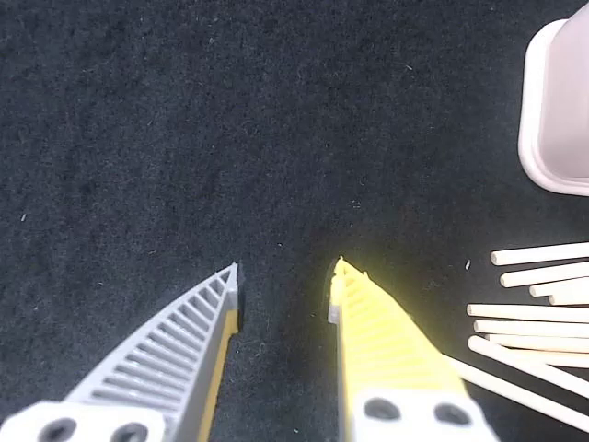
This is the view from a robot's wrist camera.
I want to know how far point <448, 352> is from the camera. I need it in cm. Approx. 16.5 cm
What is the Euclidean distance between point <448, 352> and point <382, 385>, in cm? Approx. 9.1 cm
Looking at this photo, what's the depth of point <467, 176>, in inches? Approx. 6.8 in
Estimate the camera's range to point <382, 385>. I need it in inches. Approx. 3.4 in
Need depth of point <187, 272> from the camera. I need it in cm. Approx. 16.8 cm
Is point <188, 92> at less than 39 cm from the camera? Yes
